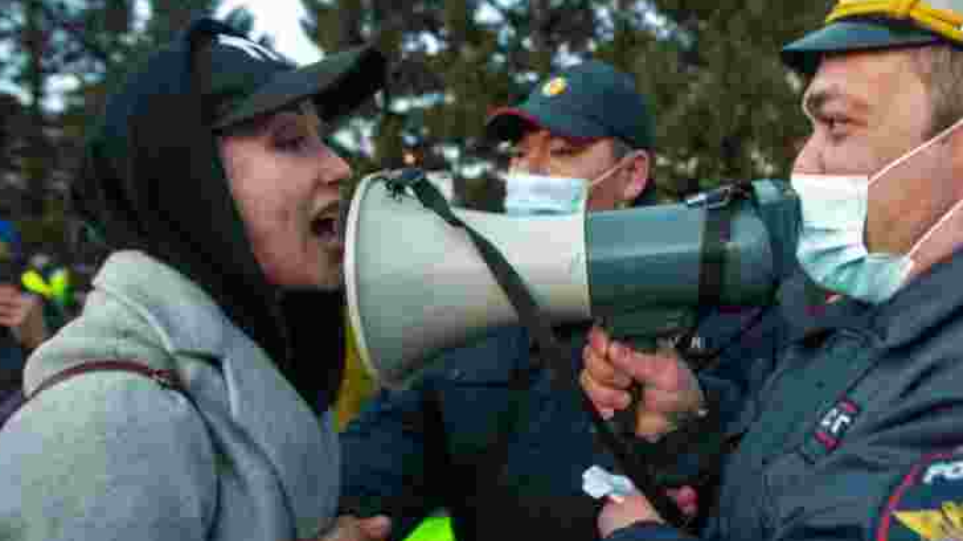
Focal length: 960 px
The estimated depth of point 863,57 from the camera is 622 millimeters.
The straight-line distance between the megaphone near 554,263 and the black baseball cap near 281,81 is 224 millimeters.
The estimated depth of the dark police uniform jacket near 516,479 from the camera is 831 millimeters.
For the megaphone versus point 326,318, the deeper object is point 326,318.
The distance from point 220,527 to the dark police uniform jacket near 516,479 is 307 millimeters.
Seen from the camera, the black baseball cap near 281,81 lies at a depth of 650 millimeters.
